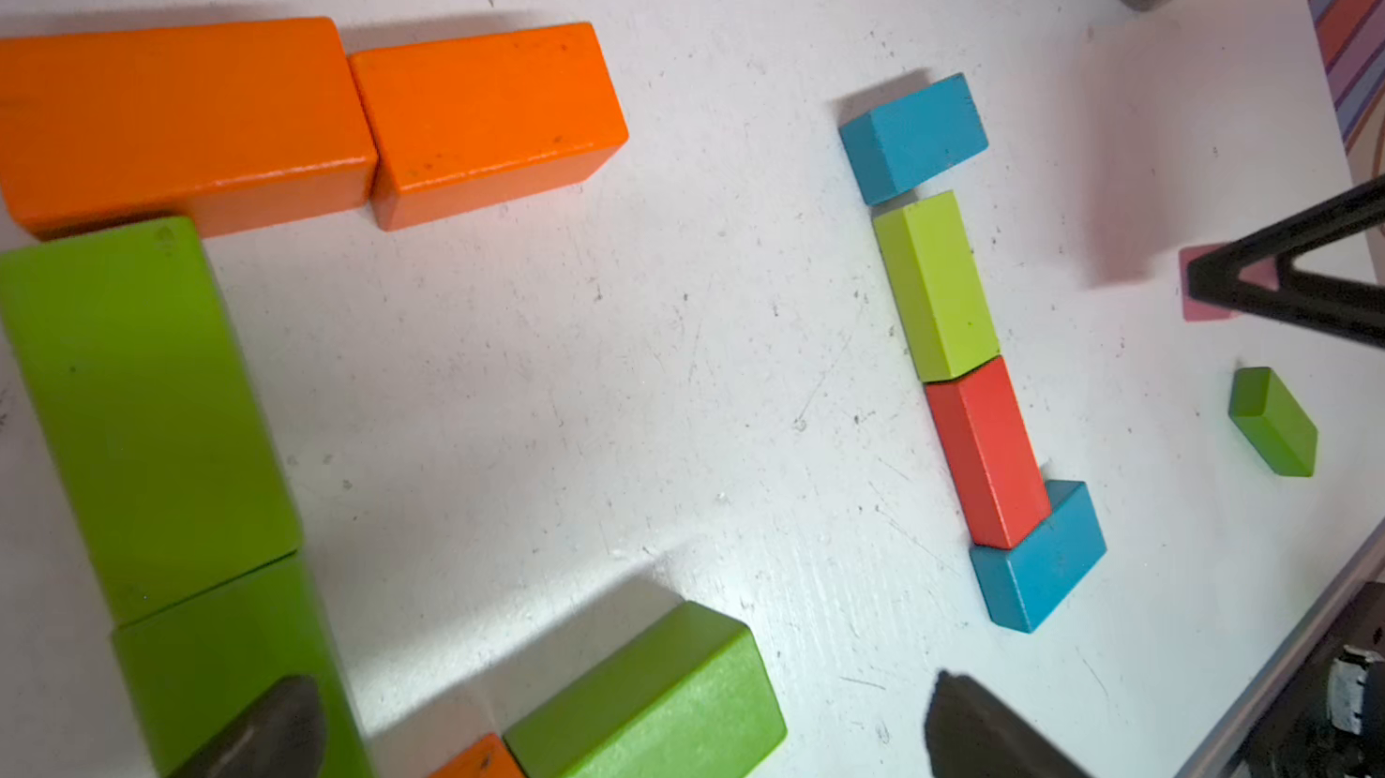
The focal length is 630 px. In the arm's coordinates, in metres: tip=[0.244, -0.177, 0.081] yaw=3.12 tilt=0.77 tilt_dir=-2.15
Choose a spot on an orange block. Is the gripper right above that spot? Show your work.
Orange block: pixel (205, 122)
Where the gripper would land: (493, 619)
Gap right in the picture ≈ -0.065 m
Gap up in the picture ≈ 0.092 m
Picture right, in the arm's axes = (cos(yaw), sin(yaw)) = (cos(3.12), sin(3.12)) = (-1.000, 0.022)
Picture up, in the arm's axes = (-sin(yaw), cos(yaw)) = (-0.022, -1.000)
Move = gap right × picture right + gap up × picture up = -0.065 × (-1.000, 0.022) + 0.092 × (-0.022, -1.000) = (0.063, -0.093) m
Goal = tip + move = (0.244, -0.177) + (0.063, -0.093) = (0.307, -0.270) m
Length of the move = √(0.063² + (-0.093)²) = 0.112 m
Lined up (within 0.02 m)? 0.112 ≥ 0.02, so no
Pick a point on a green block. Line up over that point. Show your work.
Green block: pixel (643, 743)
Where the gripper would land: (493, 619)
Gap right in the picture ≈ 0.026 m
Gap up in the picture ≈ -0.022 m
Picture right, in the arm's axes = (cos(yaw), sin(yaw)) = (cos(3.12), sin(3.12)) = (-1.000, 0.022)
Picture up, in the arm's axes = (-sin(yaw), cos(yaw)) = (-0.022, -1.000)
Move = gap right × picture right + gap up × picture up = 0.026 × (-1.000, 0.022) + (-0.022) × (-0.022, -1.000) = (-0.026, 0.023) m
Goal = tip + move = (0.244, -0.177) + (-0.026, 0.023) = (0.218, -0.154) m
Length of the move = √((-0.026)² + 0.023²) = 0.035 m
Lined up to begin with (within 0.02 m)? 0.035 ≥ 0.02, so no
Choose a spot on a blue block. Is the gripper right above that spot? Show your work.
Blue block: pixel (1031, 575)
Where the gripper would land: (493, 619)
Gap right in the picture ≈ 0.194 m
Gap up in the picture ≈ -0.003 m
Picture right, in the arm's axes = (cos(yaw), sin(yaw)) = (cos(3.12), sin(3.12)) = (-1.000, 0.022)
Picture up, in the arm's axes = (-sin(yaw), cos(yaw)) = (-0.022, -1.000)
Move = gap right × picture right + gap up × picture up = 0.194 × (-1.000, 0.022) + (-0.003) × (-0.022, -1.000) = (-0.194, 0.007) m
Goal = tip + move = (0.244, -0.177) + (-0.194, 0.007) = (0.050, -0.170) m
Length of the move = √((-0.194)² + 0.007²) = 0.194 m
Lined up (within 0.02 m)? 0.194 ≥ 0.02, so no
